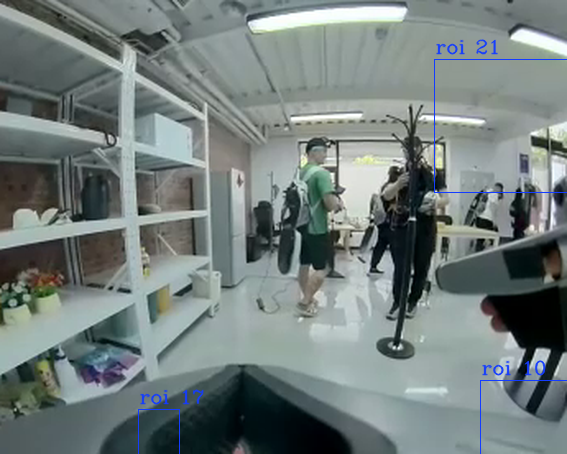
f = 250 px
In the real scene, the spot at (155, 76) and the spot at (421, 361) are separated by 3.39m, point to point.
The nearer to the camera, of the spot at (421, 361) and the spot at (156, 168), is the spot at (421, 361).
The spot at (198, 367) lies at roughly 1.35m from the camera.
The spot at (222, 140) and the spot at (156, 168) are 2.27m apart.
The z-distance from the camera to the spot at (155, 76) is 2.16m.
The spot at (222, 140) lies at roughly 4.01m from the camera.
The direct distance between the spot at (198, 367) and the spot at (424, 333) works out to 1.79m.
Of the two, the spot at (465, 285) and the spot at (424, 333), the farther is the spot at (424, 333).
